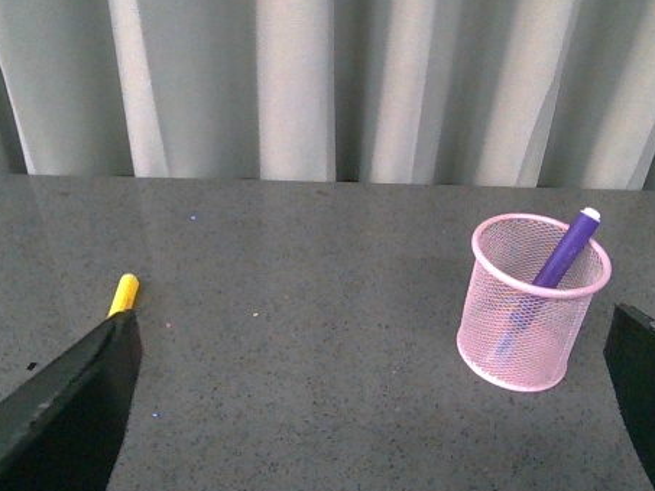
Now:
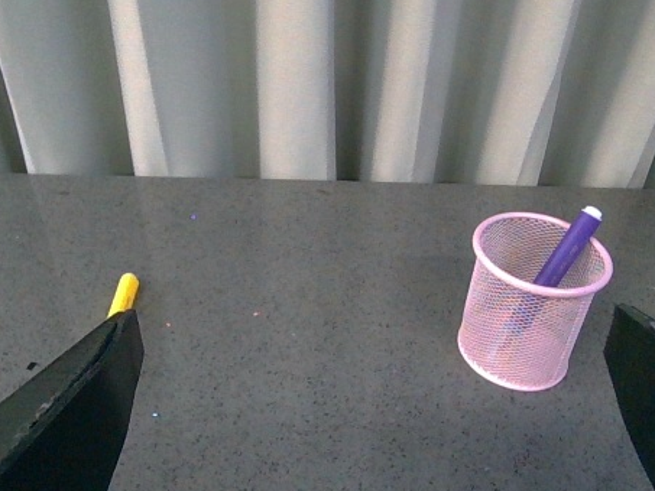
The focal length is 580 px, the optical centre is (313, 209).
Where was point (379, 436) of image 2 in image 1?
[378, 437]
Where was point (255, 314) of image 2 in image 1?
[254, 314]
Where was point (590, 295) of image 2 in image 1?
[589, 296]
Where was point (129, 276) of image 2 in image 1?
[129, 277]
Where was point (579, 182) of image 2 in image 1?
[578, 184]
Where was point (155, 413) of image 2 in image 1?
[155, 414]
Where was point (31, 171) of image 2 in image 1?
[31, 171]
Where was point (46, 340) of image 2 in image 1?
[46, 340]
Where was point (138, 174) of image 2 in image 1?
[138, 174]
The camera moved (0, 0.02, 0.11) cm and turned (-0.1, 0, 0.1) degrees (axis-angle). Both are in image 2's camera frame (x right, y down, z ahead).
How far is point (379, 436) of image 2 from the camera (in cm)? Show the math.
In image 1: (378, 437)
Lens distortion: small
Without the rotation = (378, 437) rotated by (0.1, 0, -0.1) degrees = (378, 436)
Disparity in x = 378 - 379 = -1 px, too small to triangulate
Depth ≈ 37.1 cm
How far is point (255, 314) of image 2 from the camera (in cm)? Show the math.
In image 1: (254, 314)
Lens distortion: small
Without the rotation = (254, 314) rotated by (0.1, 0, -0.1) degrees = (254, 313)
Disparity in x = 254 - 255 = -1 px, too small to triangulate
Depth ≈ 47.0 cm
